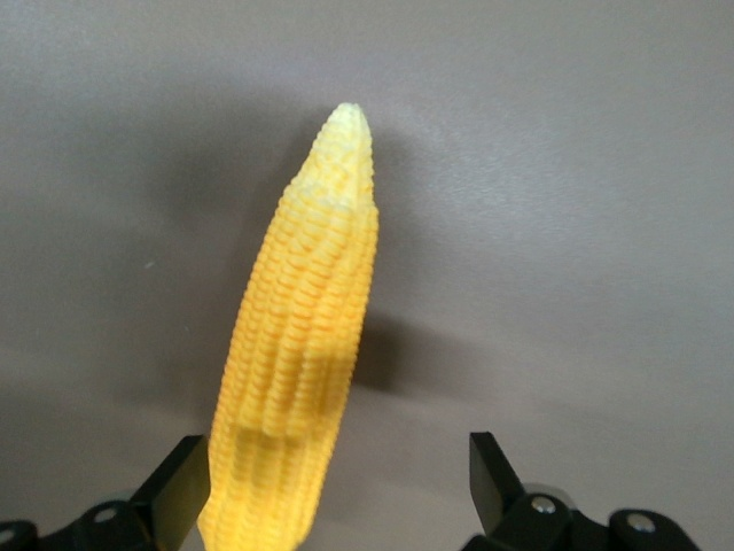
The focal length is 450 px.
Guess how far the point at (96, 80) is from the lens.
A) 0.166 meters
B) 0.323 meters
A) 0.166 meters
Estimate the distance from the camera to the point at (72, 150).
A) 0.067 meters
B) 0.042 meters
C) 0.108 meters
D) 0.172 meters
D) 0.172 meters
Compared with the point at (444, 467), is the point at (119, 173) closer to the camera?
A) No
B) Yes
B) Yes
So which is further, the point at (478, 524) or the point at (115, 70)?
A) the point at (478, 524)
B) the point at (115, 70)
A) the point at (478, 524)
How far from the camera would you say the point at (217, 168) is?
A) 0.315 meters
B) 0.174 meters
B) 0.174 meters
